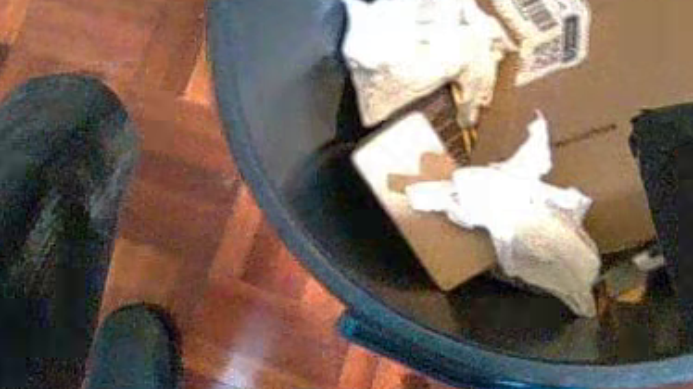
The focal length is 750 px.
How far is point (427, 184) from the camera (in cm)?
37.0
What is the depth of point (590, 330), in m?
0.319
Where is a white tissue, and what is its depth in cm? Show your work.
Pixel: (408, 45)
Edges: (345, 58), (501, 58)
Apparent size = 501 - 345 = 156 px
Physical size ≈ 9.6 cm
Depth = focal length × physical size / apparent size = 750 × 9.6 / 156 = 46.2 cm
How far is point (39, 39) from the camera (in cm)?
69.8
